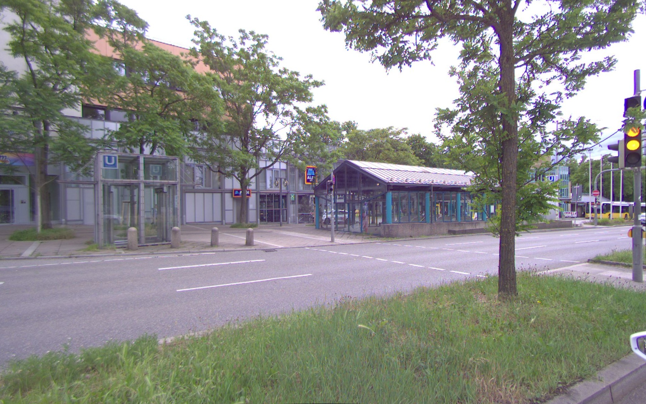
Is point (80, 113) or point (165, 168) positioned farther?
point (80, 113)

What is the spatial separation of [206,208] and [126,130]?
48.6ft

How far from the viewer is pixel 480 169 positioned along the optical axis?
200 inches

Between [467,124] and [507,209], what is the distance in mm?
1186

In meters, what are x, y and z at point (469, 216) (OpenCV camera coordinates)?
(10.51, 0.85, 24.19)

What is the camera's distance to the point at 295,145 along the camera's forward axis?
2320 centimetres

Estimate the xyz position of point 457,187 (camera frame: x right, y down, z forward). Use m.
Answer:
(1.95, -0.25, 4.88)

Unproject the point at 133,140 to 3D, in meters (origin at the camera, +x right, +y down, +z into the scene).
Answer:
(-8.91, -2.84, 15.41)

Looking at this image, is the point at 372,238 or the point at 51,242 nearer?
the point at 51,242

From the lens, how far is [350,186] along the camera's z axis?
2118cm

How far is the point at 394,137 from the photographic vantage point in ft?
110

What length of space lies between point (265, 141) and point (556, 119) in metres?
24.9

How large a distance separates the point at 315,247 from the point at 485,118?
991cm

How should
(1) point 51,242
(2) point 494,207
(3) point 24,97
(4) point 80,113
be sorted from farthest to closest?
(4) point 80,113 > (3) point 24,97 > (1) point 51,242 > (2) point 494,207

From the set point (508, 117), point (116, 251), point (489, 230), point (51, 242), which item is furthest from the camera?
point (51, 242)

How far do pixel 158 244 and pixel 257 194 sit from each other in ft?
61.1

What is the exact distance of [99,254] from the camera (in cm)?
1110

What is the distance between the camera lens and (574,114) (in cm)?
433

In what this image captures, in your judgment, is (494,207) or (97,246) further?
(97,246)

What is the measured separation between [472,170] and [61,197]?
2698cm

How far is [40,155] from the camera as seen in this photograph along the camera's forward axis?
18.4 metres

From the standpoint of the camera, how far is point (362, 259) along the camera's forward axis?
9.82 m

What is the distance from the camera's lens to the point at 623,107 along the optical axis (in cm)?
393
